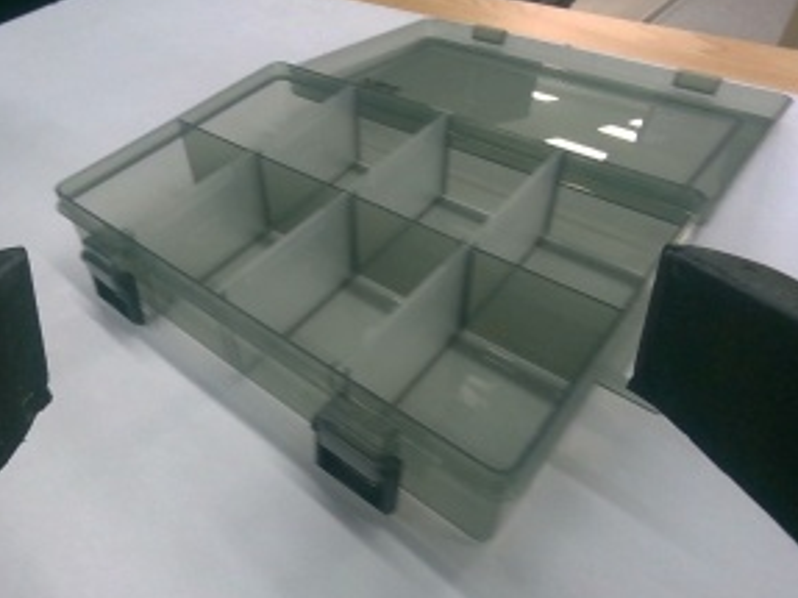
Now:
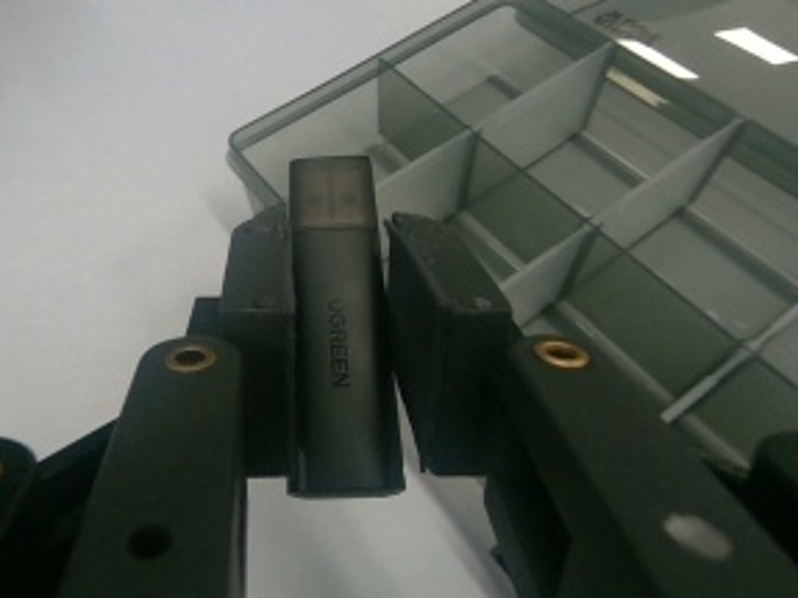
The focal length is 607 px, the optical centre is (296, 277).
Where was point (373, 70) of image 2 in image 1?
[178, 130]
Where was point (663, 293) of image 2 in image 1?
[406, 226]
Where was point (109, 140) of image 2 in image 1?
out of view
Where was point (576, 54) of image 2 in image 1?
[335, 101]
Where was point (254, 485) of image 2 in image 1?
hidden
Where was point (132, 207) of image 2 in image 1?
out of view
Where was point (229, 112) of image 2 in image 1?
hidden
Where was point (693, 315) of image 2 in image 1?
[429, 235]
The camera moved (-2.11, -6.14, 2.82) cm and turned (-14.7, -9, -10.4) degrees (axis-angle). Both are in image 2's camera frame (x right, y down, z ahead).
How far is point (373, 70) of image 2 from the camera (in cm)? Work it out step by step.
In image 1: (178, 130)
Lens distortion: small
With the camera's turn undone = (178, 130) rotated by (14.7, 9, 10.4) degrees = (313, -58)
Parallax in y = -58 − 70 = -128 px
Pixels from centre = -58 − 277 = -335 px
Depth = (focal length × move down − pixels from centre × move ahead) ÷ parallax = (607 × (-6.14) − (-335) × 2.82) ÷ (-128) = (-3726.98 − (-944.7)) ÷ (-128) = -2782.28 ÷ (-128) = 21.7 cm
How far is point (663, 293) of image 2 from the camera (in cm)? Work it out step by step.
In image 1: (406, 226)
Lens distortion: small
With the camera's turn undone = (406, 226) rotated by (14.7, 9, 10.4) degrees = (541, 89)
Parallax in y = 89 − 293 = -204 px
Pixels from centre = 89 − 277 = -188 px
Depth = (focal length × move down − pixels from centre × move ahead) ÷ parallax = (607 × (-6.14) − (-188) × 2.82) ÷ (-204) = (-3726.98 − (-530.16)) ÷ (-204) = -3196.82 ÷ (-204) = 15.7 cm
